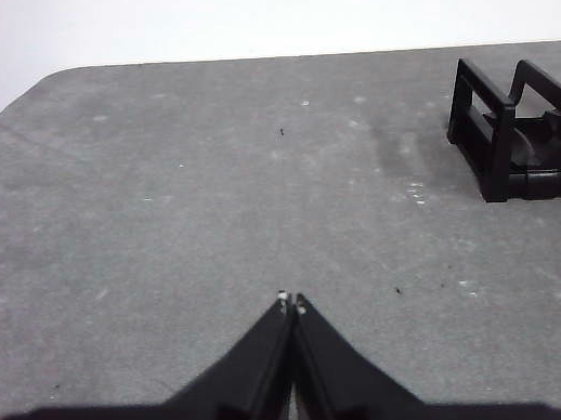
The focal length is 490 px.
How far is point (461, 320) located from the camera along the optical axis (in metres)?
0.281

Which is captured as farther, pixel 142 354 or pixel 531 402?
pixel 142 354

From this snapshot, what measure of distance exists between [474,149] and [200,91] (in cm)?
36.2

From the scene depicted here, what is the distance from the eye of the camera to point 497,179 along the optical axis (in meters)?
0.375

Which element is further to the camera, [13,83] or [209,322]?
[13,83]

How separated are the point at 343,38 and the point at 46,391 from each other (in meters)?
0.632

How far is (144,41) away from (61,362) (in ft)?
1.887

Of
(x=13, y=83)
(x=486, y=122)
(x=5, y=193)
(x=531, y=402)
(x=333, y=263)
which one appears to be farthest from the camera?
(x=13, y=83)

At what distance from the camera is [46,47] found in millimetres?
737

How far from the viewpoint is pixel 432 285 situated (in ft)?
1.009

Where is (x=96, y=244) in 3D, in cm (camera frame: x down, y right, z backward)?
(2.5, -13.6, -36.8)

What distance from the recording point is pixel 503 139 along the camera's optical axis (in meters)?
0.359

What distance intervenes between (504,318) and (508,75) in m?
0.448

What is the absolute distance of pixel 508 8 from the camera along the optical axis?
729mm

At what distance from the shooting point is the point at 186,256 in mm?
348

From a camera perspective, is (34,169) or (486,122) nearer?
(486,122)

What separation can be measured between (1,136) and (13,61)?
0.836 ft

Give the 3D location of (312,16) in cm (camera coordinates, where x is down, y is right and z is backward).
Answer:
(-28.3, 4.7, -72.2)

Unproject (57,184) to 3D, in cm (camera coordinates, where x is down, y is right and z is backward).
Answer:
(-2.3, -20.0, -44.9)

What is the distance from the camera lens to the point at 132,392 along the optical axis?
0.257 m

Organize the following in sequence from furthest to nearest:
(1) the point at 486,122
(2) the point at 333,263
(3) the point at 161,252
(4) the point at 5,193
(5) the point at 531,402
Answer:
(4) the point at 5,193 → (1) the point at 486,122 → (3) the point at 161,252 → (2) the point at 333,263 → (5) the point at 531,402

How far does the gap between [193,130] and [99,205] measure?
154mm

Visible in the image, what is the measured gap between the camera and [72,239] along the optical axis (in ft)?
1.233
